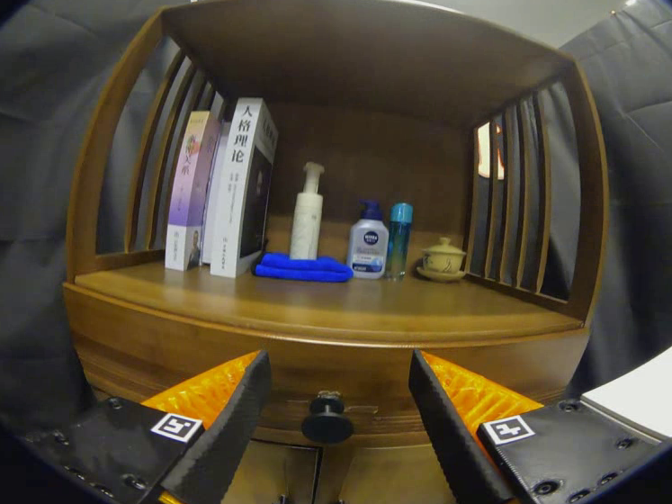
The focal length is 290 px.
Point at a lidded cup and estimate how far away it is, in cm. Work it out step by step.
Location: (443, 258)
Edges: (419, 259), (463, 259)
Span in the image = 463 − 419 = 44 px
Real span ≈ 7.7 cm
Depth = focal length × real span ÷ span in the image = 290 × 7.7 ÷ 44 = 50.8 cm
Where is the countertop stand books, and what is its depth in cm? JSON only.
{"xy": [227, 192], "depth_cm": 34.5}
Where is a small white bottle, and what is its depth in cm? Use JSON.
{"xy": [368, 244], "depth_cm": 45.1}
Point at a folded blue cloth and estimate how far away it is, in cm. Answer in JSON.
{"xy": [303, 267], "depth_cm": 39.1}
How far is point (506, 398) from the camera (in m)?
0.09
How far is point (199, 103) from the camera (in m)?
0.40
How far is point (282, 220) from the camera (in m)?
0.55
